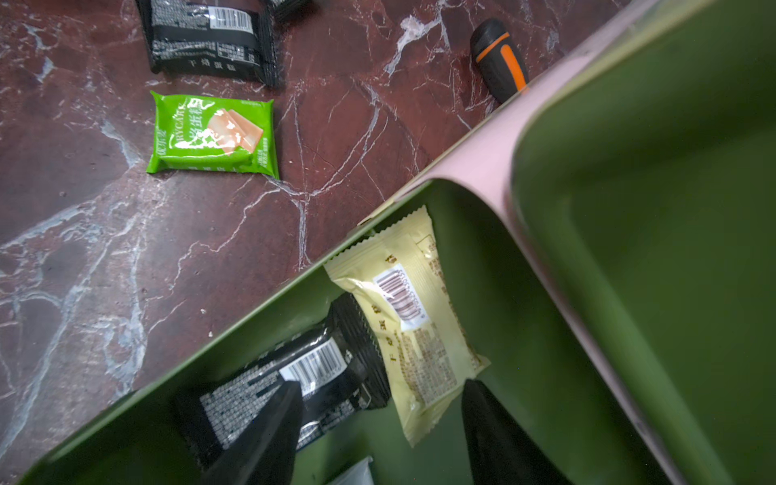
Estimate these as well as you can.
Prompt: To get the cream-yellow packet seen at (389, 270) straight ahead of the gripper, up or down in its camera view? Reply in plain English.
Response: Direction: up.

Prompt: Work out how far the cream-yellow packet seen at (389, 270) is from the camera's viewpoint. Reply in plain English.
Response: I'd estimate 12.0 cm.

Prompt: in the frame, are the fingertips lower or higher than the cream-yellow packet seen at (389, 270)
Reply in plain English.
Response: In the frame, the fingertips appear lower than the cream-yellow packet seen at (389, 270).

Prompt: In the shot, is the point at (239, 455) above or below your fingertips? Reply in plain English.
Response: The point at (239, 455) appears below the fingertips in the shot.

